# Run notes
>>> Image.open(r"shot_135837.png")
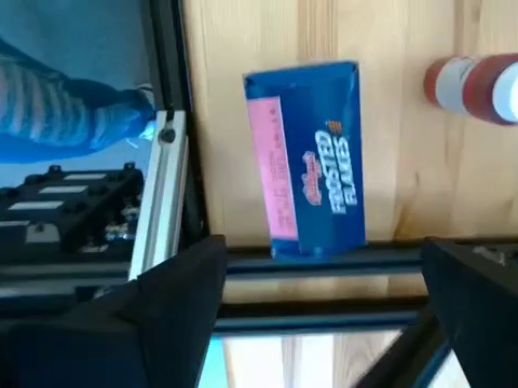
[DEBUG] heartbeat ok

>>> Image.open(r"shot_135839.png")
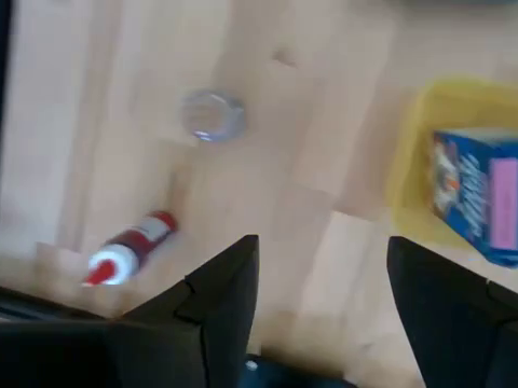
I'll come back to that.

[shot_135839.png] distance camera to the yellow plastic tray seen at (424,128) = 12 inches
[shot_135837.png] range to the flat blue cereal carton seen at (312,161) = 5 inches
